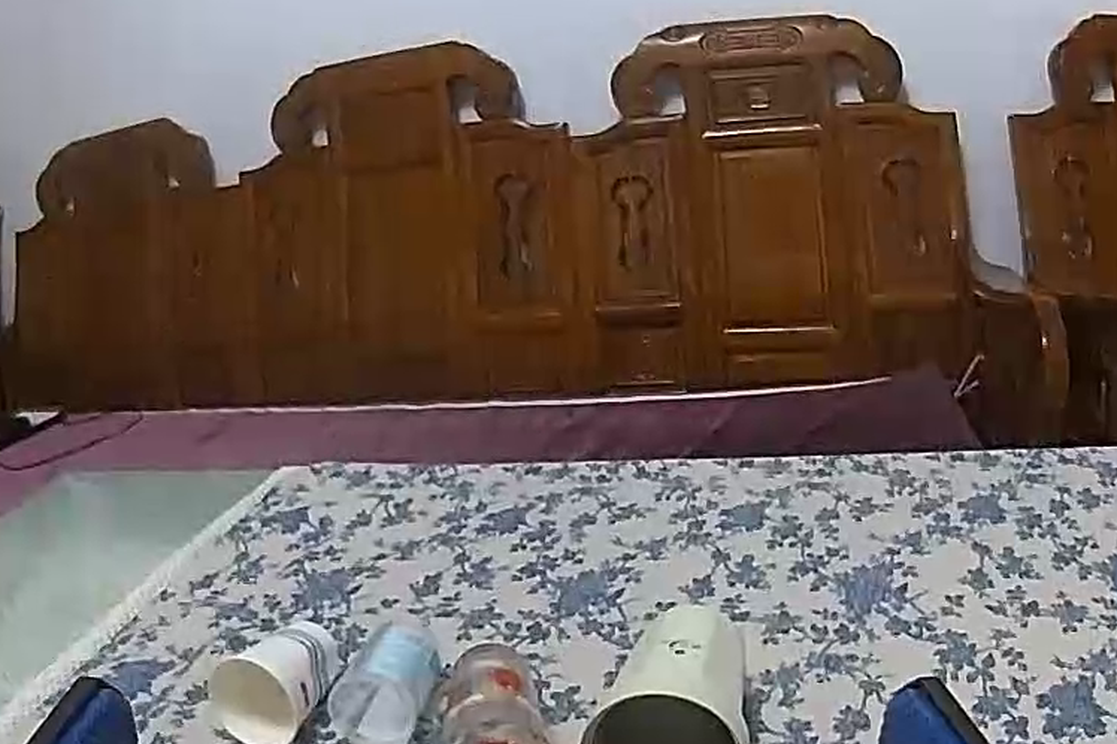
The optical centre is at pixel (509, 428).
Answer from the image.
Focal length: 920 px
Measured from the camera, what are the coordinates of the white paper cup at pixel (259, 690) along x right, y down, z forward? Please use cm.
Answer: [-16.6, 17.2, 58.4]
